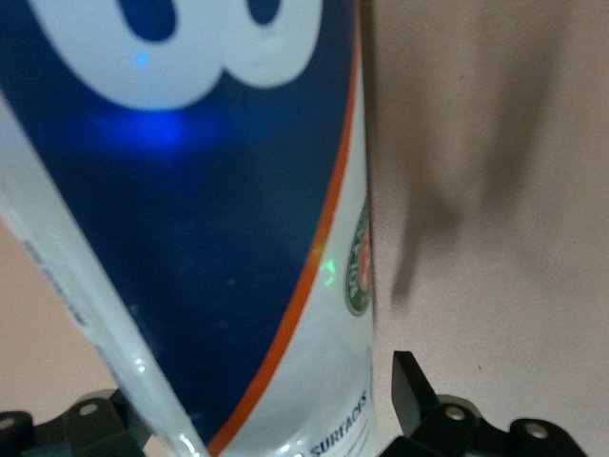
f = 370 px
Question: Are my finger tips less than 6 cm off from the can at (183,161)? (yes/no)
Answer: no

